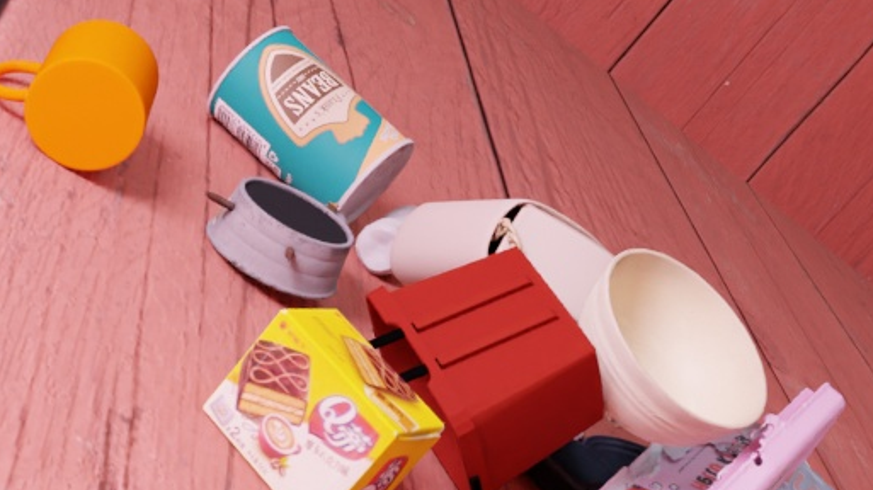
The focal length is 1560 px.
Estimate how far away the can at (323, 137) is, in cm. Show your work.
Edges: (231, 60), (380, 196)
Real span ~ 16.8 cm
Span in the image = sqrt((380 - 231)**2 + (196 - 60)**2) = 202 px
Depth = focal length * real span / span in the image = 1560 * 16.8 / 202 = 129.7 cm
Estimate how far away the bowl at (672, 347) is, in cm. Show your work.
Edges: (666, 254), (666, 445)
Real span ~ 13.6 cm
Span in the image = 445 - 254 = 191 px
Depth = focal length * real span / span in the image = 1560 * 13.6 / 191 = 111.1 cm
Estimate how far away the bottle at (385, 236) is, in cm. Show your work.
Edges: (404, 206), (375, 275)
Real span ~ 6.4 cm
Span in the image = sqrt((404 - 375)**2 + (275 - 206)**2) = 75 px
Depth = focal length * real span / span in the image = 1560 * 6.4 / 75 = 133.1 cm
